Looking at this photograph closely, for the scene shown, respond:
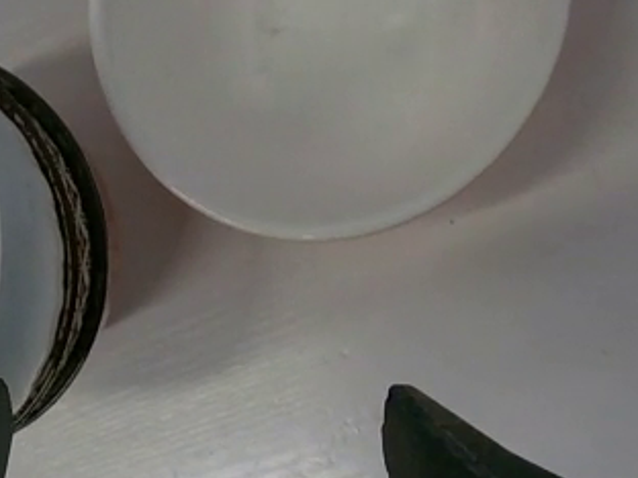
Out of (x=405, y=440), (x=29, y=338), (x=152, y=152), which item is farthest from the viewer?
(x=152, y=152)

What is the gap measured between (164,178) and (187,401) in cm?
9.4

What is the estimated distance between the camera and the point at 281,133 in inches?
9.83

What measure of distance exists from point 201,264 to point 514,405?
109mm

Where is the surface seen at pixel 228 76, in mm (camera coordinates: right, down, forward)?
(-28, -49, 246)

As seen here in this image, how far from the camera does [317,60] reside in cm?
25.0

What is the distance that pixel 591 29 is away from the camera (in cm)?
24.4

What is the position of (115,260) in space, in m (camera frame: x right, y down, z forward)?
(-0.070, 0.007, 0.271)

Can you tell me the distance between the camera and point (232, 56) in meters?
0.25

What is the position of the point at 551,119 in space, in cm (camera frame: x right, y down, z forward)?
(6.7, -3.4, 24.7)

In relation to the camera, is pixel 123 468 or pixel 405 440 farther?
pixel 123 468

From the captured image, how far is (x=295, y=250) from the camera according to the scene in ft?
0.86

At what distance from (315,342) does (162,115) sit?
0.09m

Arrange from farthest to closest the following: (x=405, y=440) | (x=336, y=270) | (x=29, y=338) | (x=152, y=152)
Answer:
(x=336, y=270) > (x=152, y=152) > (x=29, y=338) > (x=405, y=440)

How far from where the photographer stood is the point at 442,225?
25.3 centimetres

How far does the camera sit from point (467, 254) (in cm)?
25.3

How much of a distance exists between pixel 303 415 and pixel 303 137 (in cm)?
9.0

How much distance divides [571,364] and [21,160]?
170mm

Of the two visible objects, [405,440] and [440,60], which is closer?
[405,440]

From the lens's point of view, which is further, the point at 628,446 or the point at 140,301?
the point at 140,301

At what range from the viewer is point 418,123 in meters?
0.25

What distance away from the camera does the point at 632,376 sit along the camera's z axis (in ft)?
0.81
